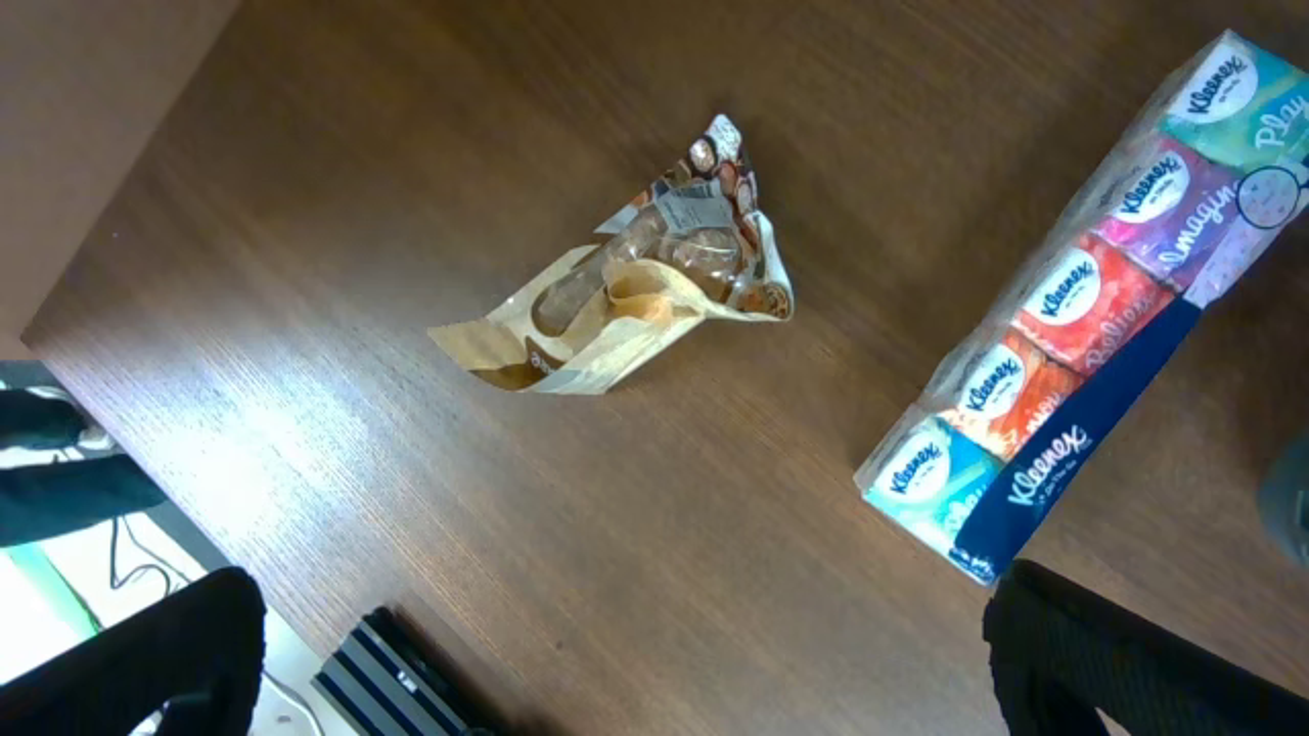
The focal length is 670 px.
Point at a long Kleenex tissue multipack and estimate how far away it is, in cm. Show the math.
Location: (1189, 201)
Opposite edges: (1039, 250), (1170, 354)
Apparent size = √((1170 − 1039)² + (354 − 250)²) = 167 px
True size ≈ 7.3 cm
Depth = focal length × true size ÷ apparent size = 670 × 7.3 ÷ 167 = 29.3 cm
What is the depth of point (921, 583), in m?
0.372
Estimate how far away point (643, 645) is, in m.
0.404
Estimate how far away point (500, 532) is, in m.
0.424
